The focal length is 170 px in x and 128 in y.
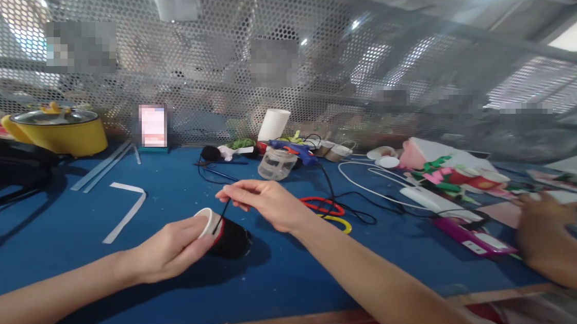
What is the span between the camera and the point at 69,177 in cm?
22.5

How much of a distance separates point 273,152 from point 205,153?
20.8 cm

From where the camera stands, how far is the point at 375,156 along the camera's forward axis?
0.898m

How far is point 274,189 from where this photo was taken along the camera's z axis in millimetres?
217

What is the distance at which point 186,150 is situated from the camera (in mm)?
499

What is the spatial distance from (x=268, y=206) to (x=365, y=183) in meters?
0.524

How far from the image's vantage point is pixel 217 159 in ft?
1.599

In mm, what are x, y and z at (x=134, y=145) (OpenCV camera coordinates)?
(-486, -82, 418)

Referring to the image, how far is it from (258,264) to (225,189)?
0.564ft

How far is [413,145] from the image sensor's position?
2.961ft

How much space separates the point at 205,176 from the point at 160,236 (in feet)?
0.913

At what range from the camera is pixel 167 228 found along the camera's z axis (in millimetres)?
149

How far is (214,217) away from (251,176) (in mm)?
291

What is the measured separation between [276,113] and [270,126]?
0.174ft

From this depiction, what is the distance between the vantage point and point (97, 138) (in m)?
0.310

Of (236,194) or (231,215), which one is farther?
(231,215)

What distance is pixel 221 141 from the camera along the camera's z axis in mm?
616

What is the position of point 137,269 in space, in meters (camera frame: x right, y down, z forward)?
(-0.143, 0.144, 0.115)

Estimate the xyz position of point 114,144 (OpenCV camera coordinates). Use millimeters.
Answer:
(-544, -88, 391)
